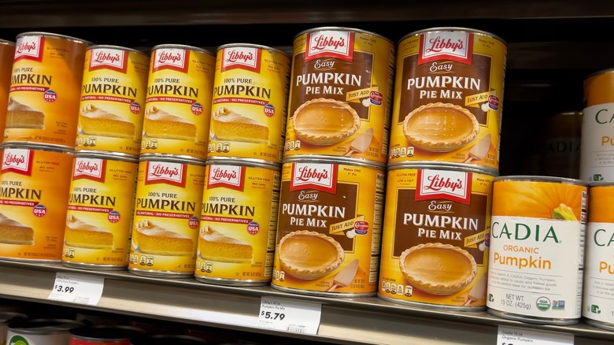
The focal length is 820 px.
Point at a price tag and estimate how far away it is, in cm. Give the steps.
Location: (290, 315)
Edges: (260, 312), (319, 318)
Span in the image = sqrt((319 - 260)^2 + (318 - 312)^2) = 59 px
Actual span: about 6.0 cm
Distance from the camera = focal length * actual span / span in the image = 820 * 6.0 / 59 = 83.4 cm
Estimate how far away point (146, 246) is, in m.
0.915
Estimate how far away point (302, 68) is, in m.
0.894
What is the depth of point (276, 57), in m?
0.926
